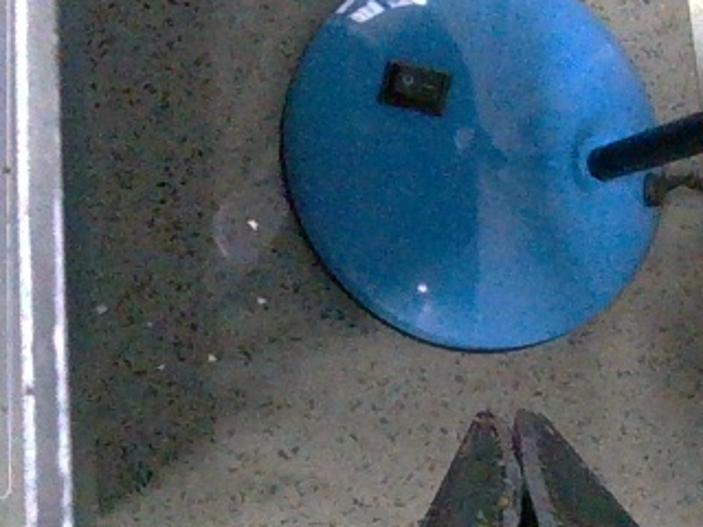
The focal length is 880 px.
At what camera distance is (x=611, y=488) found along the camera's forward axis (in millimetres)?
309

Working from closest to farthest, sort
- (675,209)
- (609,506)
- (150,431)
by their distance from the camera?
1. (609,506)
2. (150,431)
3. (675,209)

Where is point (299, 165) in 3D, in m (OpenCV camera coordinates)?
(-0.016, -0.031, 0.282)

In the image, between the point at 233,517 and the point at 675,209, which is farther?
the point at 675,209

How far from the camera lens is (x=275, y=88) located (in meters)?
0.295

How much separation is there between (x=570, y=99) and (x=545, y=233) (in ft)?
0.158

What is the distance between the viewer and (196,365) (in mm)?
275

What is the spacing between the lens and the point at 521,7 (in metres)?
0.304

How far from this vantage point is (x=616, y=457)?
1.021ft

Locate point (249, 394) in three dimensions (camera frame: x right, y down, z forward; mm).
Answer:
(-31, 41, 278)

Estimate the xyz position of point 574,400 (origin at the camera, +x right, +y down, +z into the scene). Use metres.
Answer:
(0.080, 0.049, 0.310)

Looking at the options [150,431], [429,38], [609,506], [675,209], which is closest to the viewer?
[609,506]

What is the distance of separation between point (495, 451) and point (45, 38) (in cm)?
5.6

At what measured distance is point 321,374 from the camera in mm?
285

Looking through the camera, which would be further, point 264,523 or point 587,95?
point 587,95

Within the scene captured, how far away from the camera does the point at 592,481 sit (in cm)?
8.4

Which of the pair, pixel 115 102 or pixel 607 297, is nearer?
pixel 115 102

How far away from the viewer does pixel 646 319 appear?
1.059ft

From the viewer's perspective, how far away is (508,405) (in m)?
0.302

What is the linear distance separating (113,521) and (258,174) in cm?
11.5

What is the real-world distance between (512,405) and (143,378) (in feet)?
0.407

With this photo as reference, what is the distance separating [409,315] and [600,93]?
0.346 feet

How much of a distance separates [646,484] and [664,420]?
0.080 ft
